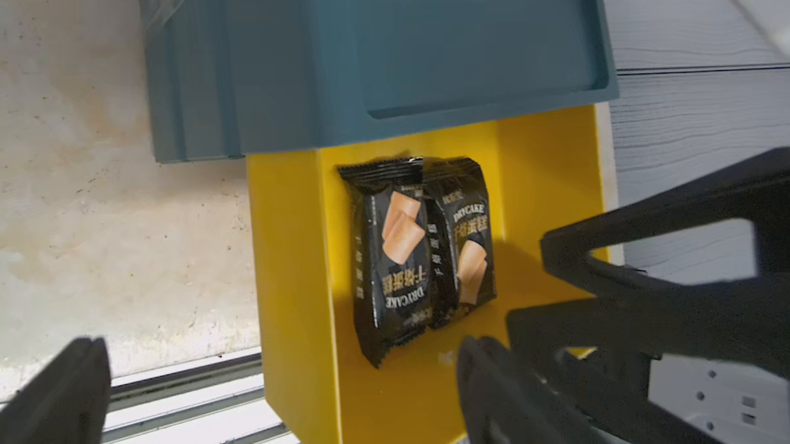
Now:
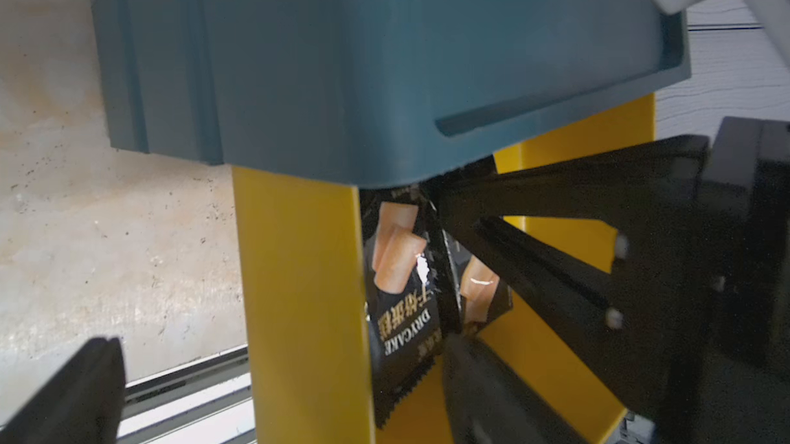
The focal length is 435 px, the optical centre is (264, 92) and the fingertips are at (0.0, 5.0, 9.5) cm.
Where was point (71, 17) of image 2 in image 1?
[129, 59]
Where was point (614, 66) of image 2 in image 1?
[543, 83]
